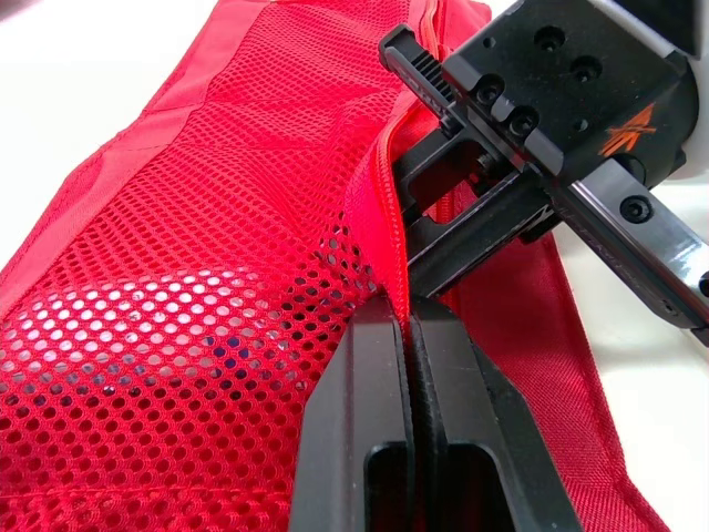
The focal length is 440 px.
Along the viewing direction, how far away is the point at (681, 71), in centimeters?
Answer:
8.9 cm.
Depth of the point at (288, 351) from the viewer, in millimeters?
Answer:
103 mm.
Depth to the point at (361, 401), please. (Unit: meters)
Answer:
0.061 m.
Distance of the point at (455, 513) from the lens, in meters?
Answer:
0.061 m.
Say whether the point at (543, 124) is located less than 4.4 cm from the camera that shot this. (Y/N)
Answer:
N.
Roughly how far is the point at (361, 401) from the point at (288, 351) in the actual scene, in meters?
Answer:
0.046 m.
